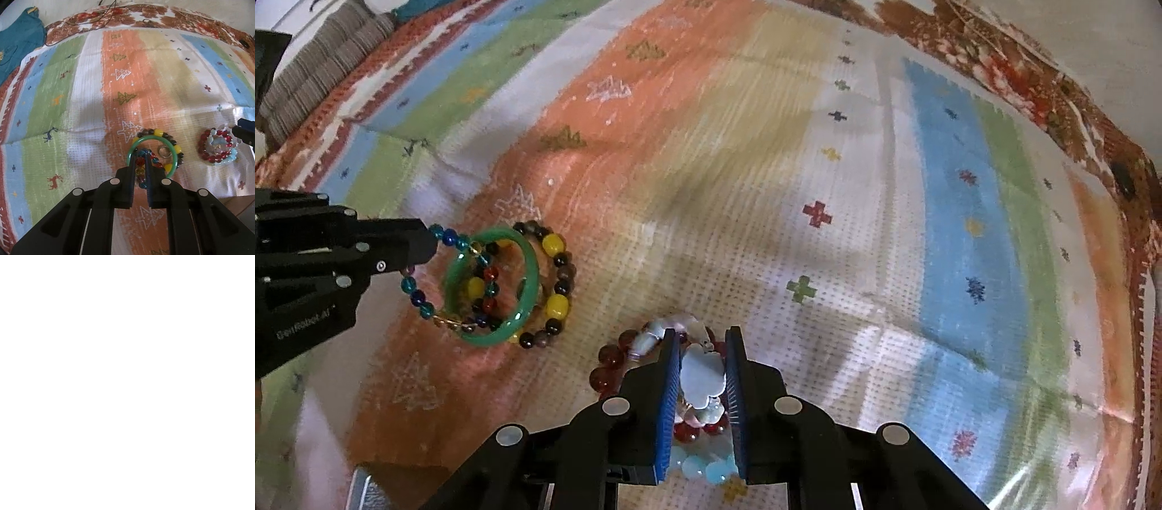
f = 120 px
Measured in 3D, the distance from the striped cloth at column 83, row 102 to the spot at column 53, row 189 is 16.3 centimetres.
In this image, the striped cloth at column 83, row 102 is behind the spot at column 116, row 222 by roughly 8.4 centimetres.
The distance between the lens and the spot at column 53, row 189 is 15.0 centimetres.
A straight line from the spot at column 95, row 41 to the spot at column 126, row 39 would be 10.0 centimetres long.
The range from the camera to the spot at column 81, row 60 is 26.9 centimetres.
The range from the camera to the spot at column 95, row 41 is 31.0 centimetres.
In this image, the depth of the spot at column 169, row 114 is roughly 20.0 centimetres.
